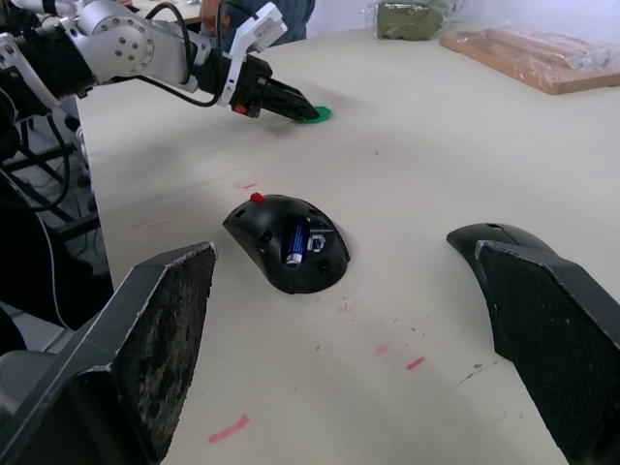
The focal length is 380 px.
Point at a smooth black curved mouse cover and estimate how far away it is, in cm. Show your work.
Location: (263, 225)
Edges: (260, 267), (324, 214)
Size in pixels = √((324 - 260)² + (267 - 214)²) = 83 px
Actual size ≈ 5.9 cm
Depth = focal length · actual size / size in pixels = 380 · 5.9 / 83 = 27.0 cm
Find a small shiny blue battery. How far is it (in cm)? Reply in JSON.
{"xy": [297, 241], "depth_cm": 25.6}
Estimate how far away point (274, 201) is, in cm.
28.5
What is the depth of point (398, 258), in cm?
26.8
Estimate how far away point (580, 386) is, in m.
0.065
